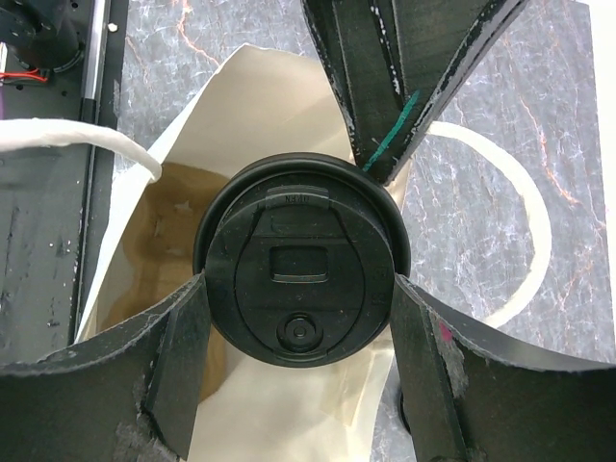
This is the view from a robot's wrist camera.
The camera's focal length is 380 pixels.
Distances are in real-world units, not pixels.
Operator: Calculate the distance from the spot at pixel 249,241 to the spot at pixel 85,350. Roughly is fine. Spell it out.
Robot: Six centimetres.
Operator: What's the z-distance of the spot at pixel 85,350 from the camera? Roughly is fine. Spell it out.
Robot: Eight centimetres.
Operator: Estimate the distance between the camera and the spot at pixel 60,175. Roughly is fine. Spell it out.
Robot: Thirty-nine centimetres.
Operator: what depth is the spot at pixel 249,241 at
Roughly is fine. Spell it out.
Robot: Thirteen centimetres.
